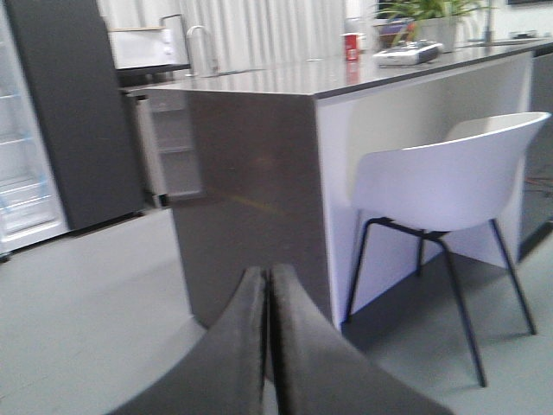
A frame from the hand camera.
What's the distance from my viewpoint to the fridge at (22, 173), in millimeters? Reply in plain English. The estimated depth of the fridge at (22, 173) from the camera is 2909 millimeters.
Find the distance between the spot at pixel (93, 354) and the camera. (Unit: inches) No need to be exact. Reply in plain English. Relative to the camera, the spot at pixel (93, 354) sits at a depth of 64 inches.
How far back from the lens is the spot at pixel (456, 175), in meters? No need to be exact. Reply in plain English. The distance from the camera to the spot at pixel (456, 175) is 0.96 meters.
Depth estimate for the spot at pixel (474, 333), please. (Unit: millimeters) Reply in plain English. In this image, the depth of the spot at pixel (474, 333) is roughly 1411 millimeters.
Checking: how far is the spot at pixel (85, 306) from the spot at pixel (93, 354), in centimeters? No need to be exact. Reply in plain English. The direct distance between the spot at pixel (85, 306) and the spot at pixel (93, 354) works out to 36 centimeters.
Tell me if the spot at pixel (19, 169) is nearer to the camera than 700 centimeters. Yes.
